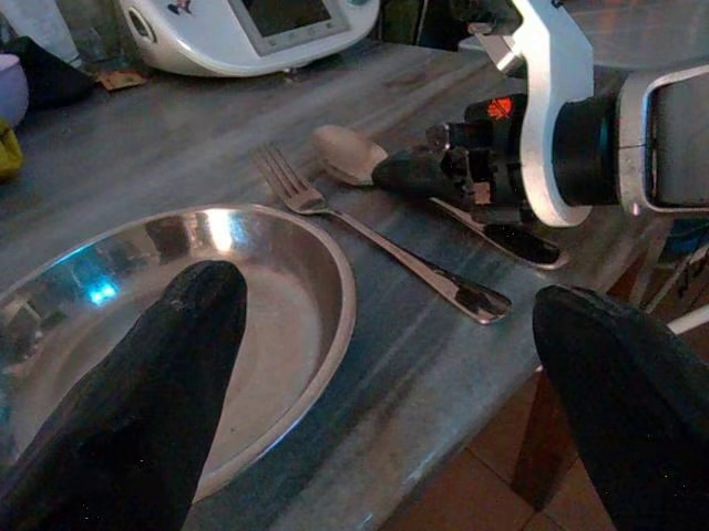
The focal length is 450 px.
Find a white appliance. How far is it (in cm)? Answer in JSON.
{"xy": [191, 38], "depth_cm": 42.5}
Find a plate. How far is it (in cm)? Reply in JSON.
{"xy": [68, 314], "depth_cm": 20.2}
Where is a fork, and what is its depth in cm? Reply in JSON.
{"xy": [481, 303], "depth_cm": 19.7}
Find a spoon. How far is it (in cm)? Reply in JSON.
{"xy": [350, 157], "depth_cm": 29.7}
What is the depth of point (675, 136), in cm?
15.4
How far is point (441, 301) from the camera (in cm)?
20.2
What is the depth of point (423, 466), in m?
0.150
